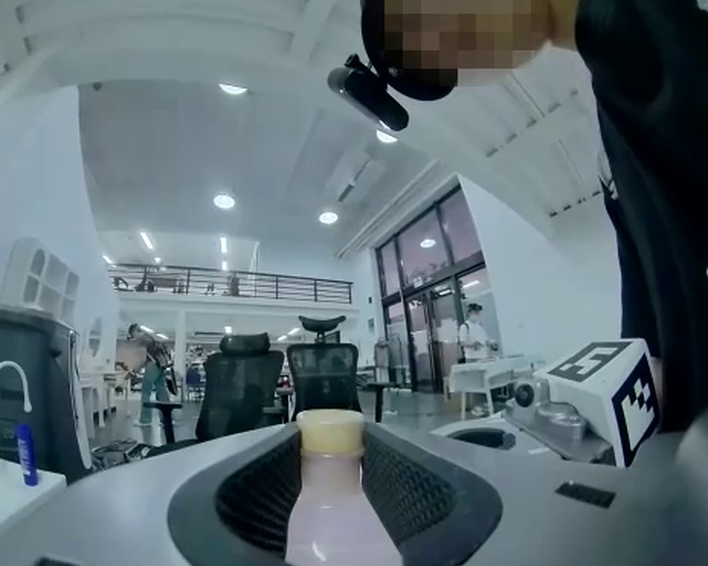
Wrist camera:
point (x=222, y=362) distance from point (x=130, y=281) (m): 6.29
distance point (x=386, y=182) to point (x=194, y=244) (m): 6.18
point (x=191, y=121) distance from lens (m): 3.60
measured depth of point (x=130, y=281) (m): 4.70
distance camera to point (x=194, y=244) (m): 6.56
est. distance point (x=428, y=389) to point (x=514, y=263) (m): 3.49
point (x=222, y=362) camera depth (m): 1.29
